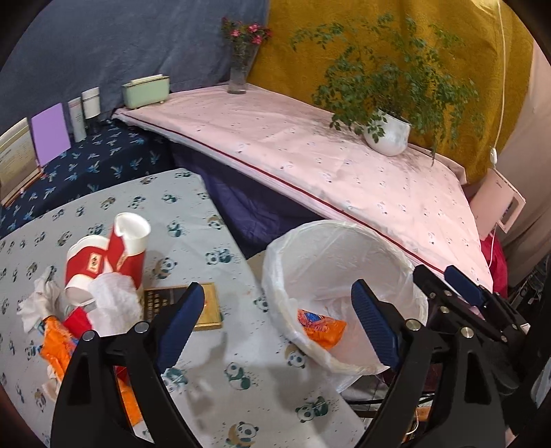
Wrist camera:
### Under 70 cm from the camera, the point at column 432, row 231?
yes

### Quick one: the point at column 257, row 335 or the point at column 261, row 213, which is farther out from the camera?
point at column 261, row 213

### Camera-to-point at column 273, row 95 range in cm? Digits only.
93.6

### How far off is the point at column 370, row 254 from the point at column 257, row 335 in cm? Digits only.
25.4

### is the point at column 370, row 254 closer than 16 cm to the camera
no

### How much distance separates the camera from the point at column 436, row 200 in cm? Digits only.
47.2

